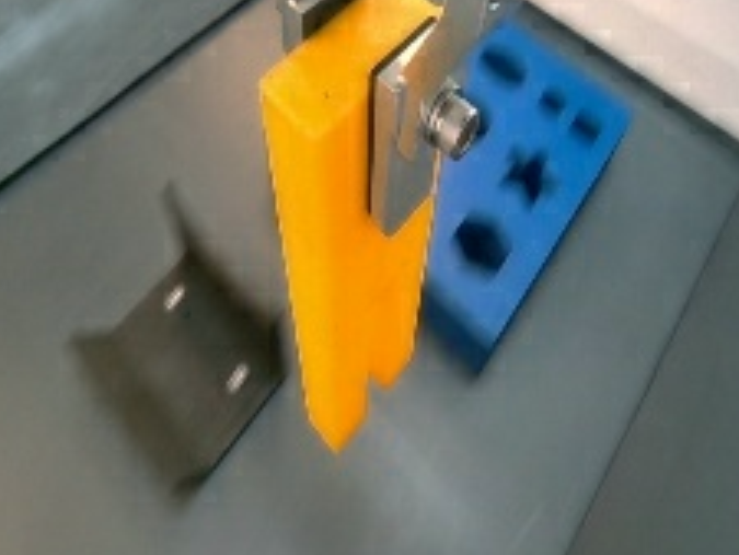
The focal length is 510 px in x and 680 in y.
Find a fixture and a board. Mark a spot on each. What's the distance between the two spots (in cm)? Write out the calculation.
Fixture: pixel (182, 343), depth: about 40.2 cm
Board: pixel (514, 192), depth: about 41.3 cm
Gap in the image plane: about 27.9 cm
Depth gap = 41.3 - 40.2 = 1.1 cm
Distance = sqrt(gap in the image plane^2 + depth gap^2) = sqrt(27.9^2 + 1.1^2) = 27.9 cm
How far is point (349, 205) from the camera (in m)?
0.146
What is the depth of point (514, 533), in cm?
35.6
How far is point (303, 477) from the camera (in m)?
0.369
